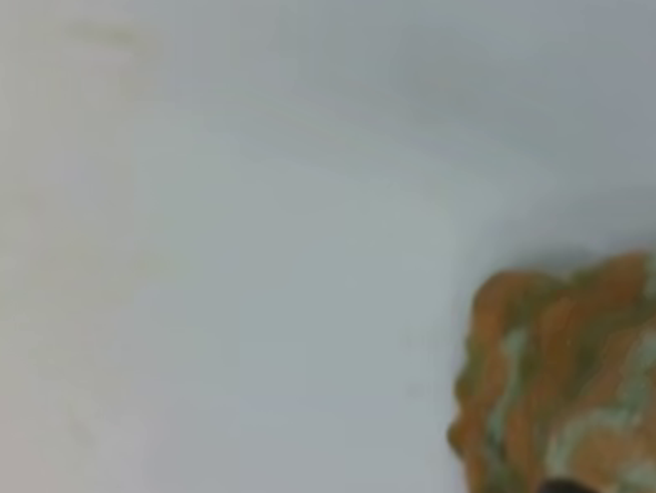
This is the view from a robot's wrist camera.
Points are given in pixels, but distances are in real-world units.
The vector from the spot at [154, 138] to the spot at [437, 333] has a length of 74 millimetres.
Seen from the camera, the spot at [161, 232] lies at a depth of 216 millimetres.
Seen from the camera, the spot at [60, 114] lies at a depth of 221 millimetres.
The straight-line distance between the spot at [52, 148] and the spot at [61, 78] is 15 millimetres.
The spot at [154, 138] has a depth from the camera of 219 millimetres.
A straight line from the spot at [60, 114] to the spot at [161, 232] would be 34 millimetres long.
